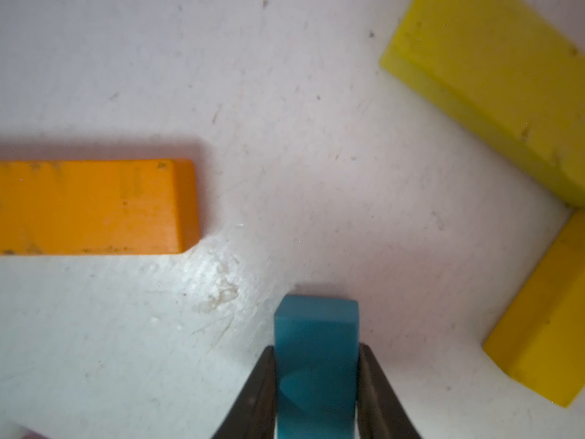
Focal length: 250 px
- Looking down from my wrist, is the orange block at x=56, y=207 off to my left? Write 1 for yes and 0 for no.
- 1
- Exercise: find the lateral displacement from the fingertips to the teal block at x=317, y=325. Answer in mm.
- left: 3 mm
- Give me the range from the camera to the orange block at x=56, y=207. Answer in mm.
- 75 mm
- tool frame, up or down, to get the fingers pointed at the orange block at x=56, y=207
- up
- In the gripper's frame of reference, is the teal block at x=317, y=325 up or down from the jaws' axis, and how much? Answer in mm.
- up: 24 mm
